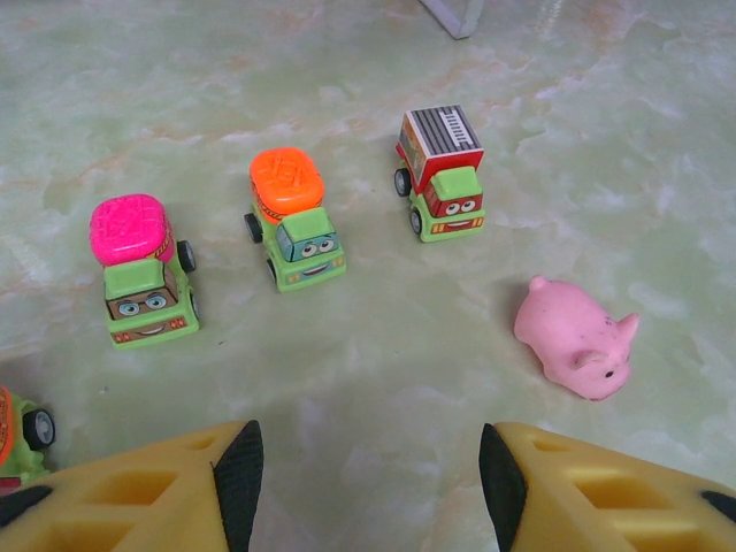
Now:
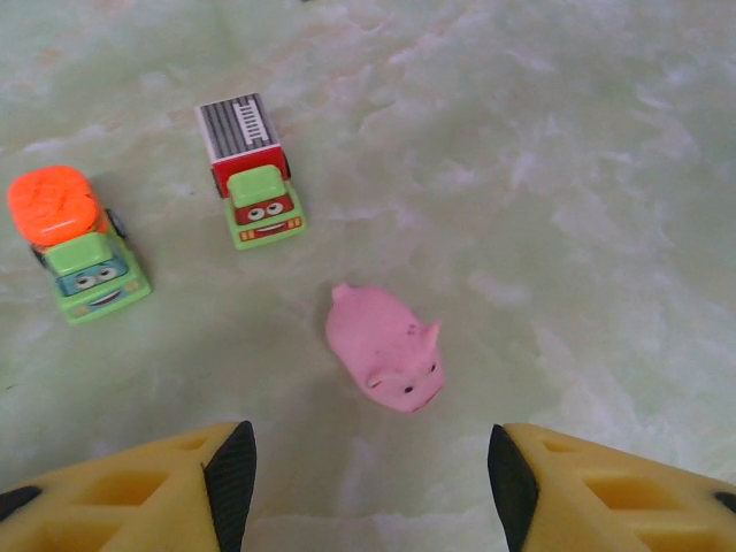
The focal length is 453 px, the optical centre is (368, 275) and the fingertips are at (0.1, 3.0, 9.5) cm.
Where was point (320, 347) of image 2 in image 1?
[503, 335]
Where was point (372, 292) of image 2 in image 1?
[566, 285]
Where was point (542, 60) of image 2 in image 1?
[671, 108]
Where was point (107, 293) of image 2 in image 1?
[318, 265]
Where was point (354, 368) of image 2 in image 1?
[558, 351]
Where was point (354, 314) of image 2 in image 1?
[556, 302]
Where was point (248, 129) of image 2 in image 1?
[455, 133]
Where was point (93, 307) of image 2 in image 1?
[304, 276]
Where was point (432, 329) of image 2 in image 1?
[631, 321]
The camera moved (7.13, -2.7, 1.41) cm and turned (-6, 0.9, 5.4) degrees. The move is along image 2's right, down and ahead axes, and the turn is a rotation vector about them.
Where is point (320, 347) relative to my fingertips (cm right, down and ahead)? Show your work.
In image 1: (503, 335)
Lens distortion: small
With the camera's turn undone = (503, 335) rotated by (6, -0.9, -5.4) degrees = (497, 275)
Parallax in x = 497 - 320 = 177 px
Pixels from centre = 497 - 368 = 129 px
Depth = (focal length * move right - pixels from centre * move ahead) / parallax = (453 * 7.13 - 129 * 1.41) / 177 = (3229.89 - 181.89) / 177 = 3048 / 177 = 17.2 cm
Right of the camera = (x - centre x) * depth / focal length = (320 - 368) * 17.2 / 453 = -1.8 cm
Down from the camera = (y - centre y) * depth / focal length = (347 - 275) * 17.2 / 453 = 2.7 cm
Offset = (right, down, depth) - fingertips = (-1.8, 2.7, 17.2) - (0.1, 3.0, 9.5) = (-1.9, -0.3, 7.7) cm
Would the fingertips close on that exact spot? no
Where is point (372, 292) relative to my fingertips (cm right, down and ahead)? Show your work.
In image 1: (566, 285)
Lens distortion: small
With the camera's turn undone = (566, 285) rotated by (6, -0.9, -5.4) degrees = (556, 219)
Parallax in x = 556 - 372 = 184 px
Pixels from centre = 556 - 368 = 188 px
Depth = (focal length * move right - pixels from centre * move ahead) / parallax = (453 * 7.13 - 188 * 1.41) / 184 = (3229.89 - 265.08) / 184 = 2964.81 / 184 = 16.1 cm
Right of the camera = (x - centre x) * depth / focal length = (372 - 368) * 16.1 / 453 = 0.1 cm
Down from the camera = (y - centre y) * depth / focal length = (292 - 275) * 16.1 / 453 = 0.6 cm
Offset = (right, down, depth) - fingertips = (0.1, 0.6, 16.1) - (0.1, 3.0, 9.5) = (0.0, -2.4, 6.6) cm
Would the fingertips close on that exact spot? no
